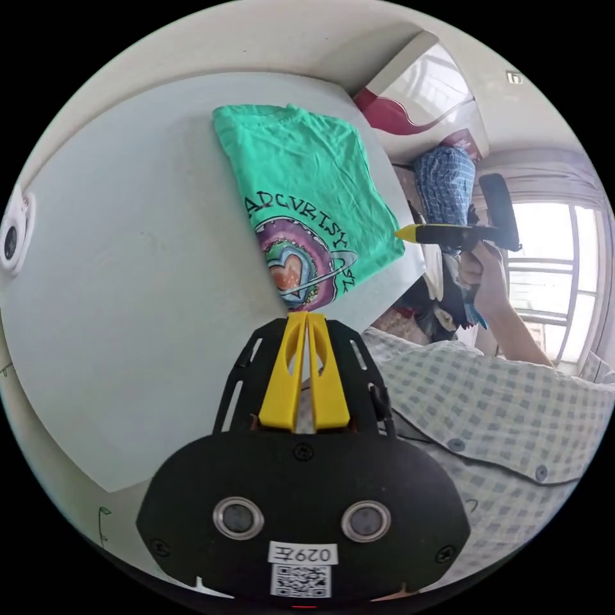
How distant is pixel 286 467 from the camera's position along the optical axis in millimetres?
41

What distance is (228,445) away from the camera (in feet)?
0.15

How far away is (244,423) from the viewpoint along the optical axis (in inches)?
2.29

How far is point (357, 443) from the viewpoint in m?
0.05

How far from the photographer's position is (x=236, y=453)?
43mm

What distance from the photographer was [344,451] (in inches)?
1.80

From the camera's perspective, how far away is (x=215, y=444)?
0.04m
